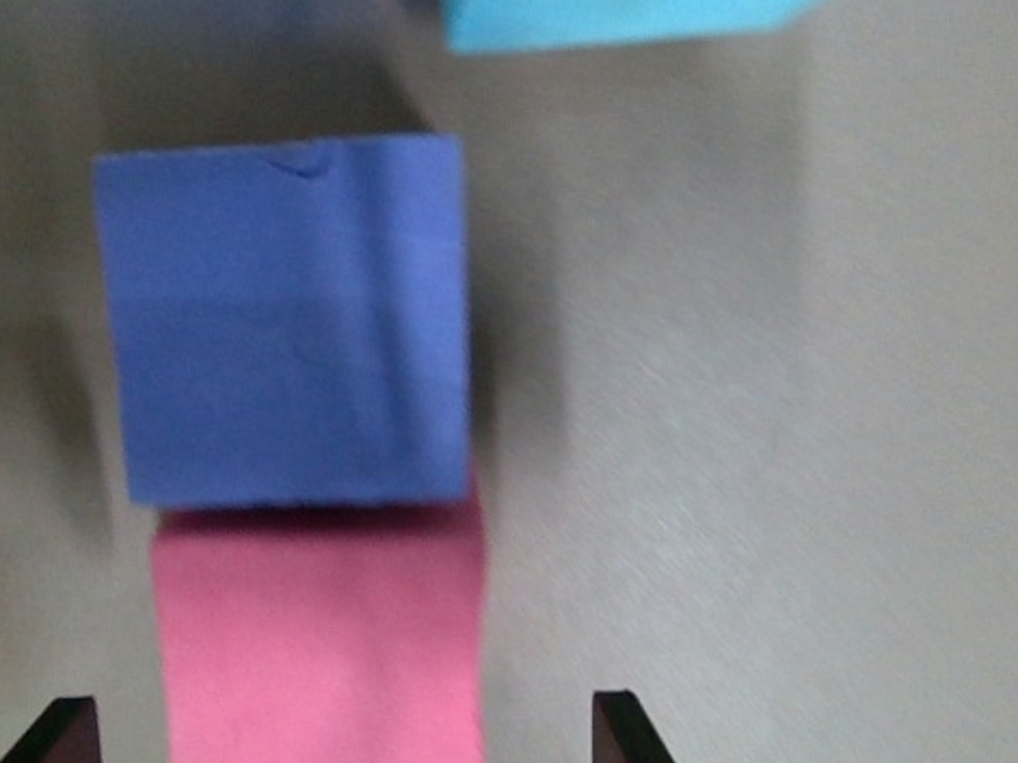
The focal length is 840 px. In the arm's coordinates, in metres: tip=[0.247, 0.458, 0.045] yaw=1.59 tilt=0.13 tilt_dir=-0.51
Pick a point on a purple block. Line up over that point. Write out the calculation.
Purple block: at (286, 320)
Spot straight below the gripper: (347, 703)
Error right in the picture ~ -0.007 m
Error up in the picture ~ 0.077 m
Picture right, in the arm's axes = (cos(yaw), sin(yaw)) = (cos(1.59), sin(1.59)) = (-0.019, 1.000)
Picture up, in the arm's axes = (-sin(yaw), cos(yaw)) = (-1.000, -0.019)
Move = error right * picture right + error up * picture up = -0.007 * (-0.019, 1.000) + 0.077 * (-1.000, -0.019) = (-0.077, -0.008) m
Target = tip + move = (0.247, 0.458) + (-0.077, -0.008) = (0.170, 0.450) m
Distance to move = sqrt((-0.077)**2 + (-0.008)**2) = 0.077 m
Lined up to begin with (within 0.02 m)? 0.077 >= 0.02, so no
